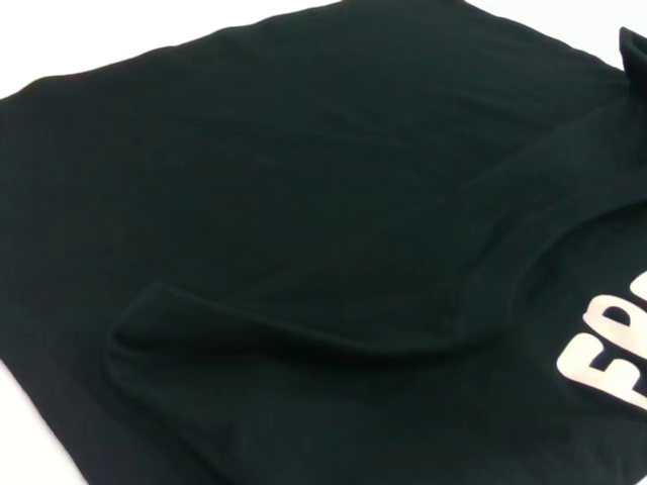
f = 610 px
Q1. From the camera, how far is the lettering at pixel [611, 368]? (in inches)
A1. 11.3 inches

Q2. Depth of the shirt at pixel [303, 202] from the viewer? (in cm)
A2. 36.2 centimetres

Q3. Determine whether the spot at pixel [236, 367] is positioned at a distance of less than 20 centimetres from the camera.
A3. no

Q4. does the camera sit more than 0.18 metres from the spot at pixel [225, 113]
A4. yes

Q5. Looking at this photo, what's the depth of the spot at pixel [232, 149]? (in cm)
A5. 39.9 centimetres

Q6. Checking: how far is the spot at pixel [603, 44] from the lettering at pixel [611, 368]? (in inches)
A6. 15.8 inches

